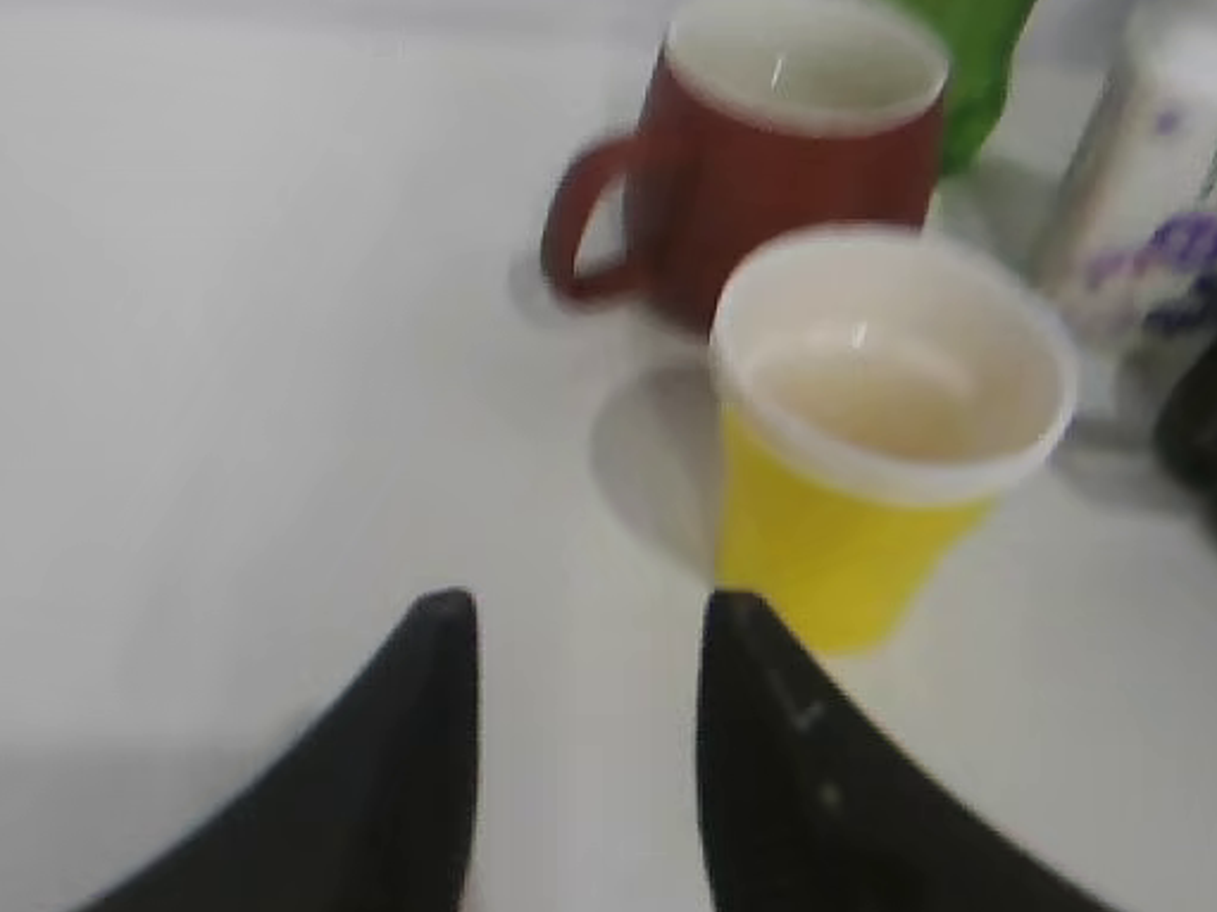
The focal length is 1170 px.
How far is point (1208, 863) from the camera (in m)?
0.247
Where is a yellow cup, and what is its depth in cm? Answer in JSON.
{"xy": [839, 520], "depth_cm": 23.3}
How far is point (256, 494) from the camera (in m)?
0.298
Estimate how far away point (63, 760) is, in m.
0.245
